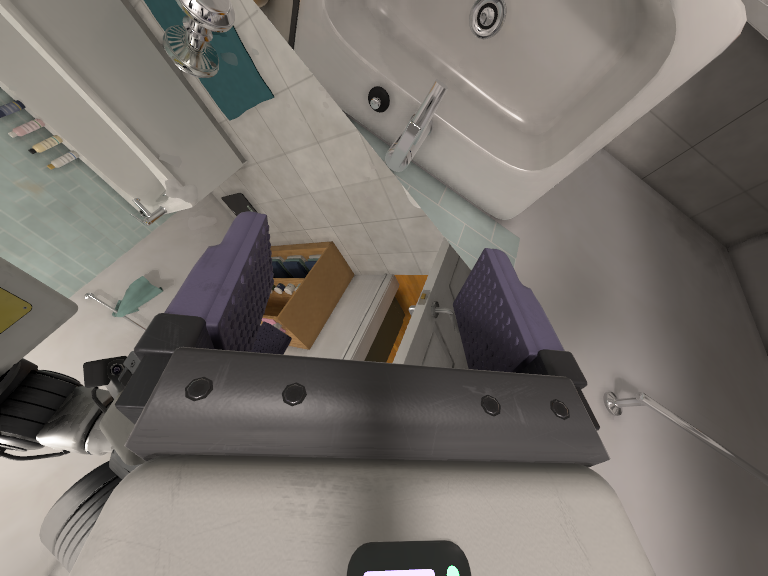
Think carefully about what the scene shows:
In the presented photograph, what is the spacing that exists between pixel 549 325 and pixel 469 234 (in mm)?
595

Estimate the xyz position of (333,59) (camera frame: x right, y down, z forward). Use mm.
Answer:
(-100, -454, 585)

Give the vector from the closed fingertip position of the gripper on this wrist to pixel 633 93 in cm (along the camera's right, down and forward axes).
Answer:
(39.9, -29.8, 33.5)

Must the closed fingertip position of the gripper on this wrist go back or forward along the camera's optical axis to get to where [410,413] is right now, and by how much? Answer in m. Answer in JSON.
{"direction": "back", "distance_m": 0.069}

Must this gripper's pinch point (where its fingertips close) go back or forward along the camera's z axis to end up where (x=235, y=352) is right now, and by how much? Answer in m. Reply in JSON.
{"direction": "back", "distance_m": 0.068}

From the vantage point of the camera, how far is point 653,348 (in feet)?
2.522

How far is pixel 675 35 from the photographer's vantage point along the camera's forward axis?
0.400 meters

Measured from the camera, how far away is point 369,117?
2.120 ft

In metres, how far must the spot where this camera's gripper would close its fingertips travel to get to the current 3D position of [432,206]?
0.558

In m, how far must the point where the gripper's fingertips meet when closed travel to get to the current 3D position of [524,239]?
0.714

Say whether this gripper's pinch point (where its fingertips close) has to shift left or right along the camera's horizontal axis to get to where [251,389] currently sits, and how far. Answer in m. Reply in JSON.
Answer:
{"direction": "left", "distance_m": 0.022}

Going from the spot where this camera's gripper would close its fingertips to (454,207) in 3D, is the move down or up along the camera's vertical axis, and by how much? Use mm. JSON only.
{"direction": "up", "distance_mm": 176}

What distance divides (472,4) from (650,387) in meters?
0.907

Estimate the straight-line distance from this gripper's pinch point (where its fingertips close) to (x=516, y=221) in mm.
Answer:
734

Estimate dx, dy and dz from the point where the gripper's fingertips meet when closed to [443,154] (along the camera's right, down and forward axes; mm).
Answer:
(135, -283, 515)

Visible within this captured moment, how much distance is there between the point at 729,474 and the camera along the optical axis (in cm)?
67.9

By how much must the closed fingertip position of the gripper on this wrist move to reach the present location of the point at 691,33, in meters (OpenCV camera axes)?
(0.413, -0.328, 0.260)

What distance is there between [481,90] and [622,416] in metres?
0.757

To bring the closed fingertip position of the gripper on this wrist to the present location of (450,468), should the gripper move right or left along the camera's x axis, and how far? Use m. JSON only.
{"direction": "right", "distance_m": 0.017}

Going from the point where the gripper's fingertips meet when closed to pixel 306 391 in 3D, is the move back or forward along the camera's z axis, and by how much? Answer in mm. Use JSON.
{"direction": "back", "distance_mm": 70}
